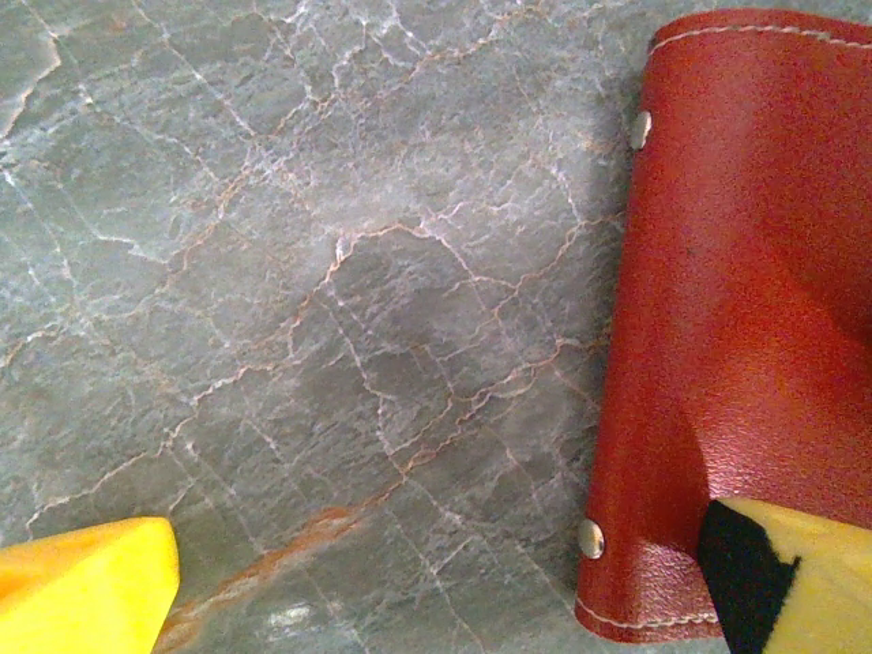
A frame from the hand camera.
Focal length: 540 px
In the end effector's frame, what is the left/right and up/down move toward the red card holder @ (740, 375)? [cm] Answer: 5.1 cm to the right, 2.6 cm up
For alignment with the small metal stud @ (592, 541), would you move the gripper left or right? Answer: right
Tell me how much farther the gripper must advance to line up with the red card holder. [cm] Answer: roughly 0.9 cm
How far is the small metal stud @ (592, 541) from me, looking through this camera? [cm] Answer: roughly 9.5 cm
